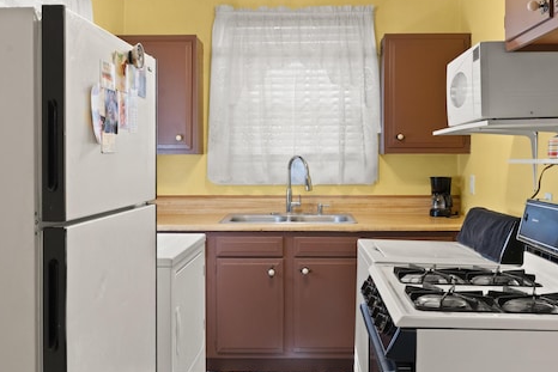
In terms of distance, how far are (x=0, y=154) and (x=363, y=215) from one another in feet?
9.44

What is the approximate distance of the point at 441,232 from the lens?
327cm

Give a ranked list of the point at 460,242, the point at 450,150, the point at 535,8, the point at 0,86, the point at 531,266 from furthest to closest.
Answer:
1. the point at 450,150
2. the point at 460,242
3. the point at 531,266
4. the point at 535,8
5. the point at 0,86

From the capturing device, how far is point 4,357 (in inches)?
49.8

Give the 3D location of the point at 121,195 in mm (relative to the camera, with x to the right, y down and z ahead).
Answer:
(-425, 25, 1553)

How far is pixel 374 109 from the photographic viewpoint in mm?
3771

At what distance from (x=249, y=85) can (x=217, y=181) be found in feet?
2.25

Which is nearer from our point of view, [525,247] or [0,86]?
[0,86]

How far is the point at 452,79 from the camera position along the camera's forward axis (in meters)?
2.62

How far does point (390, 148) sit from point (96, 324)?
2.54 meters

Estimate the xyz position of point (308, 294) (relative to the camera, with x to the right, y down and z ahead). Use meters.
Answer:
(0.17, 0.63, 3.34)

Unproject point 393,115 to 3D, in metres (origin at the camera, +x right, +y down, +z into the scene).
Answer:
(0.72, -0.45, 3.57)

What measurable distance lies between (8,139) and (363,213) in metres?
2.92

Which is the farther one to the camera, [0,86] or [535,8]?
[535,8]

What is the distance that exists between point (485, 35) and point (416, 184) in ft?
3.69

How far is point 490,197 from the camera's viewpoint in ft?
10.5

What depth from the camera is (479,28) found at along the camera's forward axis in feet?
11.0

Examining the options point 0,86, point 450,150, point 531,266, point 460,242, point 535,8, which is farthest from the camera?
point 450,150

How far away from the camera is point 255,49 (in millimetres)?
3824

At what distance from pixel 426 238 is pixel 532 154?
2.88 ft

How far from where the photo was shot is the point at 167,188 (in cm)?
400

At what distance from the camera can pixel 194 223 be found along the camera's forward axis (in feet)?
11.3

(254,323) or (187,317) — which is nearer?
(187,317)
